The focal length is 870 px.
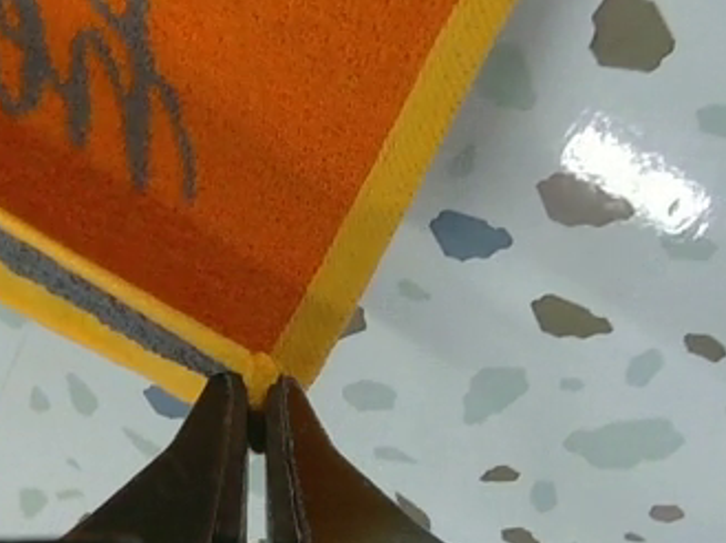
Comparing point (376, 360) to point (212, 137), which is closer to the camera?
point (212, 137)

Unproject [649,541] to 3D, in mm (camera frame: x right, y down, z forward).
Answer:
(78, 74, 245)

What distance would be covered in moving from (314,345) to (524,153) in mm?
66

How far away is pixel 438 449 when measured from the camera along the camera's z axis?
243mm

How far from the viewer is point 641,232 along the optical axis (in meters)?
0.201

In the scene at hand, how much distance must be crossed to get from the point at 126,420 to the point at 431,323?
0.102 m

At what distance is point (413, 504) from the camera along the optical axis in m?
0.255

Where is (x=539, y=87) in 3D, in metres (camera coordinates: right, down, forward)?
(0.037, -0.039, 0.189)

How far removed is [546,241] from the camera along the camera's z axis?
206 millimetres

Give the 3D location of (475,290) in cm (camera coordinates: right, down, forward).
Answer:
(2.7, 0.5, 21.6)

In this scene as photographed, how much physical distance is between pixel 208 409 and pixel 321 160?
0.072 m

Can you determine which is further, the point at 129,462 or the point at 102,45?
the point at 129,462

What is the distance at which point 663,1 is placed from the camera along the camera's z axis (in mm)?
177

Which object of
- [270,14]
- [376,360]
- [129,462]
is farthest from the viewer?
[129,462]

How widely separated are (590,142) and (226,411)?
110mm

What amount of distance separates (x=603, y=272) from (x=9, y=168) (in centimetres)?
13.6

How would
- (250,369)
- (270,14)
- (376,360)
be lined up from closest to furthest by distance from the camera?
(250,369), (270,14), (376,360)

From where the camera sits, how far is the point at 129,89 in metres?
0.179

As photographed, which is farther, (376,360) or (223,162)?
(376,360)

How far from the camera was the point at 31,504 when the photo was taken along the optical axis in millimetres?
288

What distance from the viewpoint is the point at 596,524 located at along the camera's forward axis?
246 millimetres

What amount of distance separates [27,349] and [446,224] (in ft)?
0.436

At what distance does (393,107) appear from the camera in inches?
6.85
